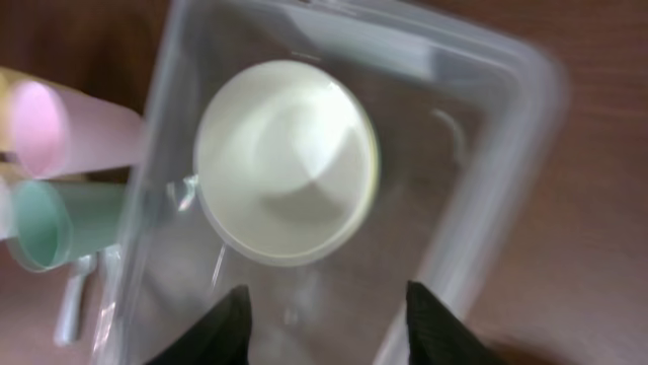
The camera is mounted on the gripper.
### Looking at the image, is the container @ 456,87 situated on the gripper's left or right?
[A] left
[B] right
B

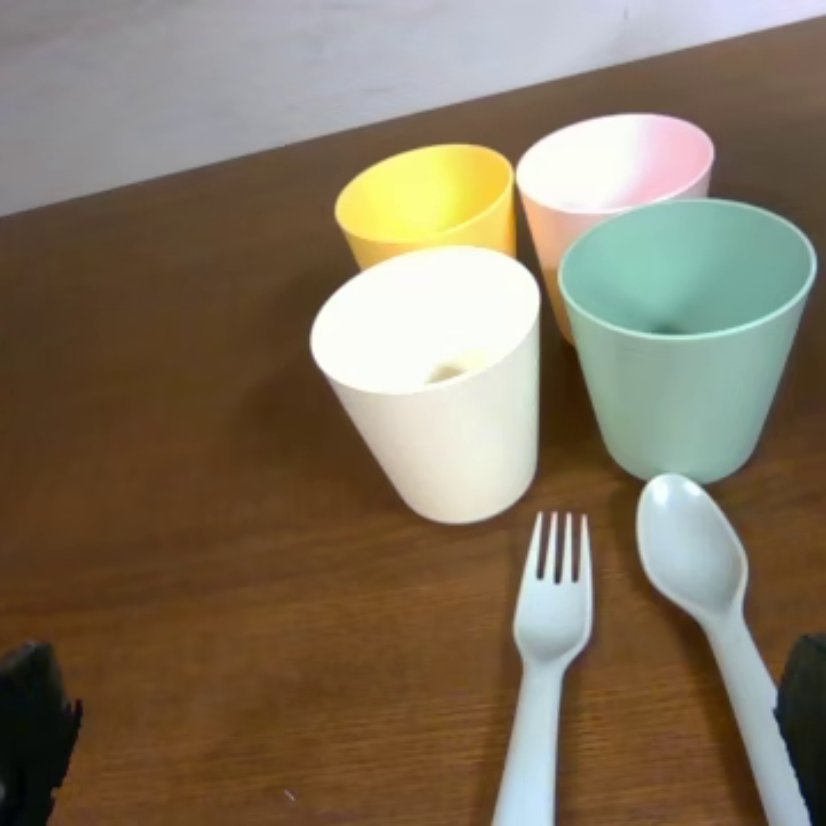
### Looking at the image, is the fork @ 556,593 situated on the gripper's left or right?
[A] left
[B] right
B

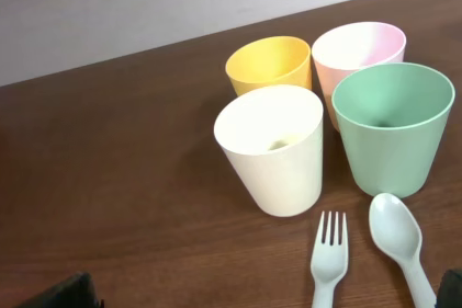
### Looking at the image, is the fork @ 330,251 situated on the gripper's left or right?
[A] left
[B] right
B

